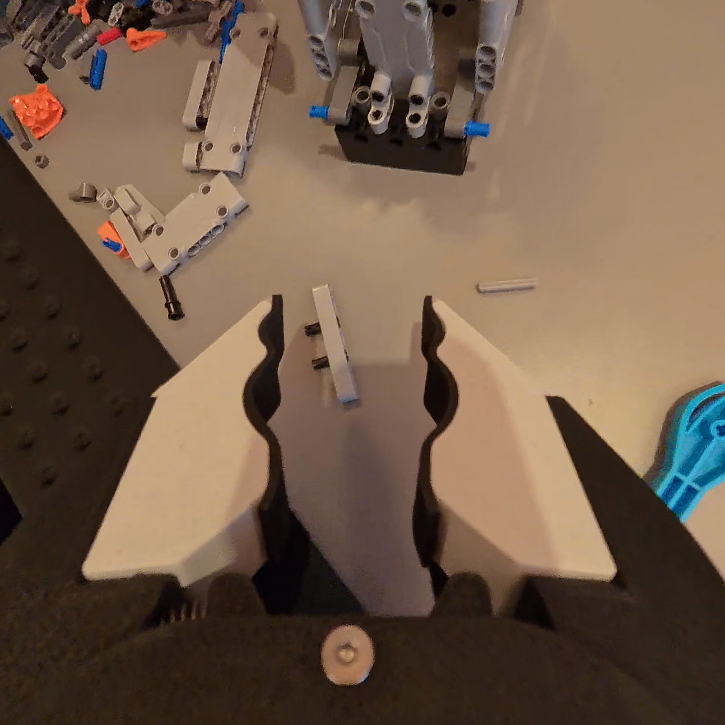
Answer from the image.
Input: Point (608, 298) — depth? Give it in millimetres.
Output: The camera is 183 mm from point (608, 298).
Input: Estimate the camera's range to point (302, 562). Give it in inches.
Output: The depth is 7.4 in.
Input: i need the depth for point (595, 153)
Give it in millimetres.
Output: The camera is 191 mm from point (595, 153).
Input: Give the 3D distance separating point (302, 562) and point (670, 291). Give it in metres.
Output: I'd say 0.182 m.
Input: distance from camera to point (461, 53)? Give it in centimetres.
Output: About 16.7 cm from the camera.
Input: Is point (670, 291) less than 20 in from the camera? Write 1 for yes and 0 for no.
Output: 1
